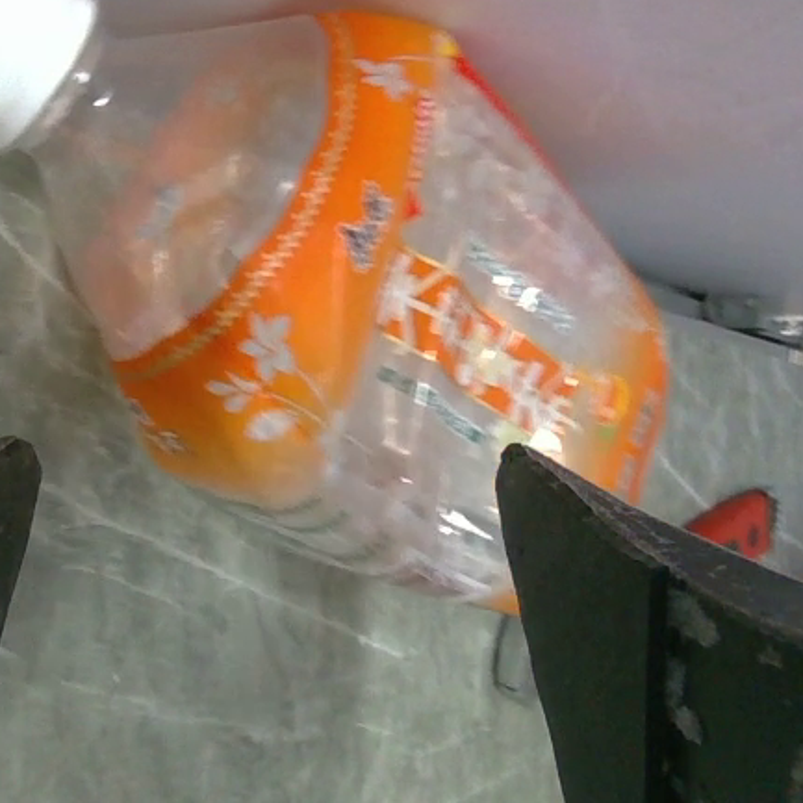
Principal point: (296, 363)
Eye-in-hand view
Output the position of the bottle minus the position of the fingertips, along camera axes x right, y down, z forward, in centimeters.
(1.9, -2.9, -0.1)
